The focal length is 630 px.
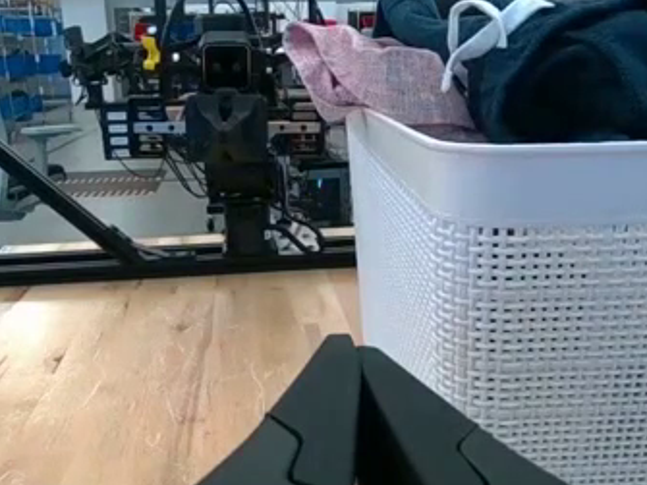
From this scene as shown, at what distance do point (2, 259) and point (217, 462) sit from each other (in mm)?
497

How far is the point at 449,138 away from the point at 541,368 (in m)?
0.130

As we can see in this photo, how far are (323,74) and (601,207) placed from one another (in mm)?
200

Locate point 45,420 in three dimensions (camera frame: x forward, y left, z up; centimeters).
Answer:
(44.0, 20.4, -13.0)

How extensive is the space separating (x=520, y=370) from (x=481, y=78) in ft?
0.467

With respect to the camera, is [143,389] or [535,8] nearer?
[535,8]

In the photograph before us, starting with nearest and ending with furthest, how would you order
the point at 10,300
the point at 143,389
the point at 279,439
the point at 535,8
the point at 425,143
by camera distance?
the point at 279,439
the point at 425,143
the point at 535,8
the point at 143,389
the point at 10,300

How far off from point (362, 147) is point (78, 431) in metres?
0.277

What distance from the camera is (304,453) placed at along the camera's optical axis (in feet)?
0.216

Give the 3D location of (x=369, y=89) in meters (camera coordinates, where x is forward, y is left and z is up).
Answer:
(0.311, -0.022, 0.074)

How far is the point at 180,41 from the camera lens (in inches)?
24.85

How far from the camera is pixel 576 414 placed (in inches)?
8.63

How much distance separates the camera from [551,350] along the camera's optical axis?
210 millimetres

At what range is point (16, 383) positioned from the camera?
1.606 feet

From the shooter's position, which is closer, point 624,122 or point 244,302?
point 624,122

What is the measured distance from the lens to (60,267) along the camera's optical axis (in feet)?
2.360

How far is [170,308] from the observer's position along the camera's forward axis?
63.9 cm

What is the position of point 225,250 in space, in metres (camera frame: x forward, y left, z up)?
(0.756, 0.120, -0.010)

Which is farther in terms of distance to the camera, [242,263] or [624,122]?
[242,263]

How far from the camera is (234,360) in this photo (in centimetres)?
52.9

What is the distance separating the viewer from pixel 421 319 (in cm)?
24.5

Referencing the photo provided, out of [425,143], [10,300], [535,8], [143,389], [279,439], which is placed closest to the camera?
[279,439]
